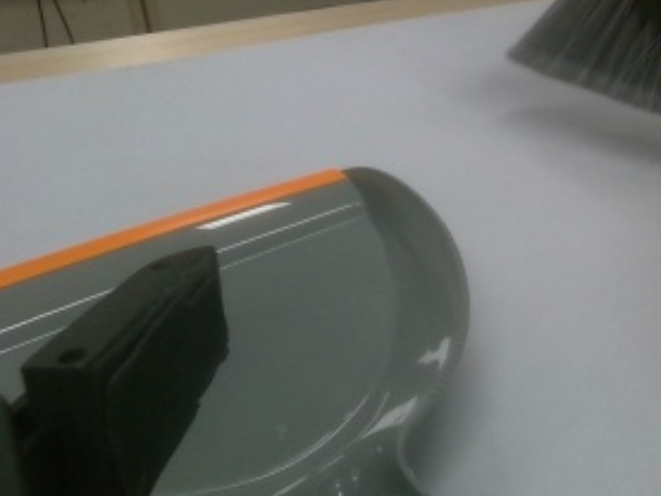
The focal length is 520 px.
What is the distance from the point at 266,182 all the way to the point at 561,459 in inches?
6.95

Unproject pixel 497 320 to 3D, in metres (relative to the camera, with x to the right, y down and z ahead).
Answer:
(0.066, 0.029, 0.198)

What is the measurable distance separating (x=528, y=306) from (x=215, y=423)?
0.411 feet

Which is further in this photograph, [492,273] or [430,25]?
[430,25]

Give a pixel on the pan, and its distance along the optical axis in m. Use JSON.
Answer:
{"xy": [285, 308], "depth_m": 0.202}

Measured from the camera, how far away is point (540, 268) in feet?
0.72

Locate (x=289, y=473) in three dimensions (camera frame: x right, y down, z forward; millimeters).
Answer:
(-11, 67, 157)

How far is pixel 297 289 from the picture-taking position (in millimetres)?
208

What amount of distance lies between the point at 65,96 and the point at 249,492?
10.27 inches

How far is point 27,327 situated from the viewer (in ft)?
0.62

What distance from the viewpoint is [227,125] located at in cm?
29.9

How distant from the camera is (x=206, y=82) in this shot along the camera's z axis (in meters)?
0.34

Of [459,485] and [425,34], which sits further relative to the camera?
[425,34]

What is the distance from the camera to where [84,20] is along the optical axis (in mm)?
1259

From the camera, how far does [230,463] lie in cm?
15.8

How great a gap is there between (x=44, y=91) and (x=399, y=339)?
0.859ft

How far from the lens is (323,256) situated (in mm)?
222

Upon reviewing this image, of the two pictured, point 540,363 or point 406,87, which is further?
point 406,87
